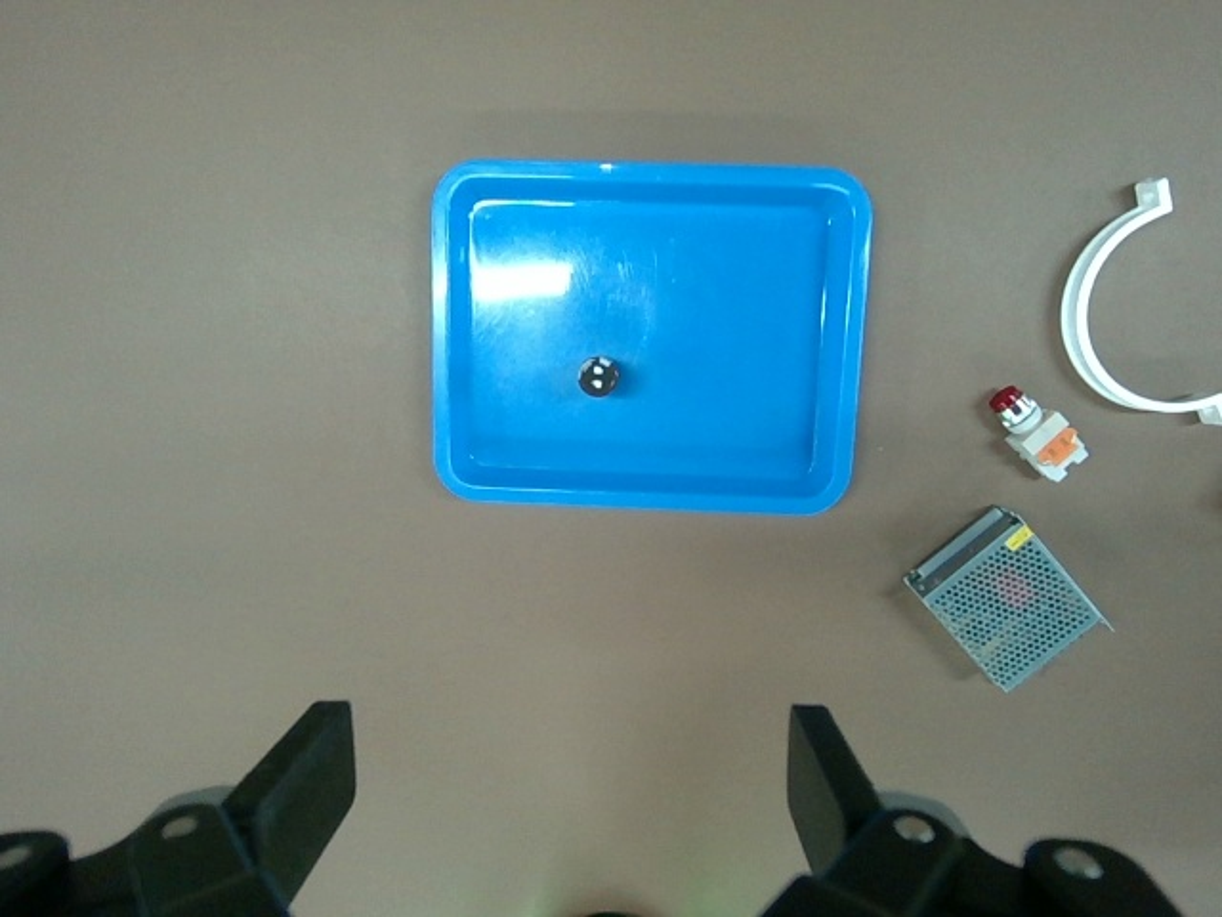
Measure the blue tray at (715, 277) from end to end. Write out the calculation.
Physical span ≈ 33.1 cm
Edge pixels: (433, 333), (861, 341)
Apparent span = √((861 − 433)² + (341 − 333)²) = 428 px
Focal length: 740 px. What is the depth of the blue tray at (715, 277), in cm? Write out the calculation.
Distance = focal length × physical span / apparent span = 740 × 33.1 / 428 = 57.2 cm
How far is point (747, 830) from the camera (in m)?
0.672
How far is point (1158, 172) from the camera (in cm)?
56.3
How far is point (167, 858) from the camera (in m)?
0.097
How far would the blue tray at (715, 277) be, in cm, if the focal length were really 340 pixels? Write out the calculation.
Distance = focal length × physical span / apparent span = 340 × 33.1 / 428 = 26.3 cm
